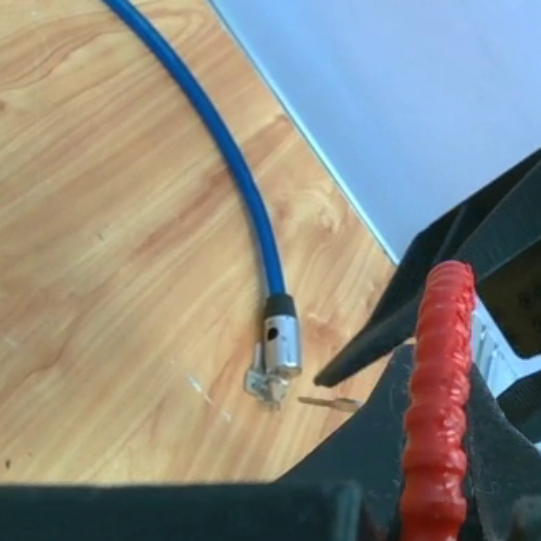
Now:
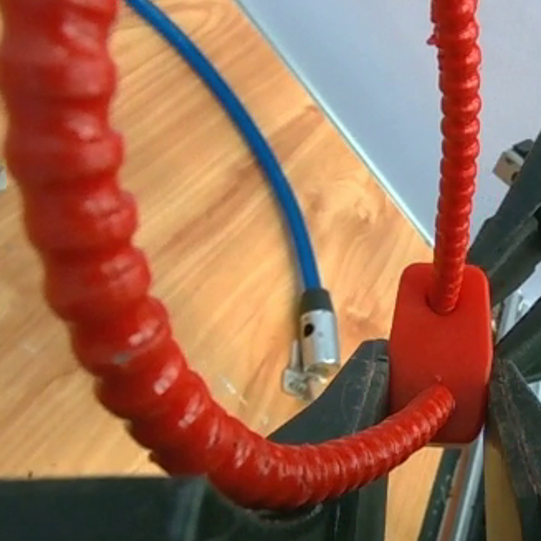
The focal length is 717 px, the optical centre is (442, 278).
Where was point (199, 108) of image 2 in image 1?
[176, 113]
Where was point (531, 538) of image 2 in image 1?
on the gripper
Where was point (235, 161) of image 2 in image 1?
[208, 167]
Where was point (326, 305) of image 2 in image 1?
[290, 310]
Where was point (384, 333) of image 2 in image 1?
[342, 339]
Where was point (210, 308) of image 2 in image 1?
[180, 309]
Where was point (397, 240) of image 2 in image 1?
[358, 250]
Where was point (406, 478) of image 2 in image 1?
hidden
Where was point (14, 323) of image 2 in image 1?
out of view
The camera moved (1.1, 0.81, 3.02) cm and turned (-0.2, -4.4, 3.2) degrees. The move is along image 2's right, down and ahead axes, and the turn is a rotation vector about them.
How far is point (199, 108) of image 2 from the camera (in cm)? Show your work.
Match in image 1: (176, 113)
Lens distortion: small
With the camera's turn undone = (176, 113) rotated by (0.2, 4.4, -3.2) degrees = (228, 128)
Disparity in x = 228 - 199 = 29 px
Pixels from centre = 228 - 442 = -214 px
Depth = (focal length · move right - pixels from centre · move ahead) / disparity = (717 · 1.1 - (-214) · 3.02) / 29 = (788.7 - (-646.28)) / 29 = 1434.98 / 29 = 49.5 cm
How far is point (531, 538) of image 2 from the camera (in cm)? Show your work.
Match in image 1: it moves with the camera, so can't triangulate
Depth ≈ 7.1 cm
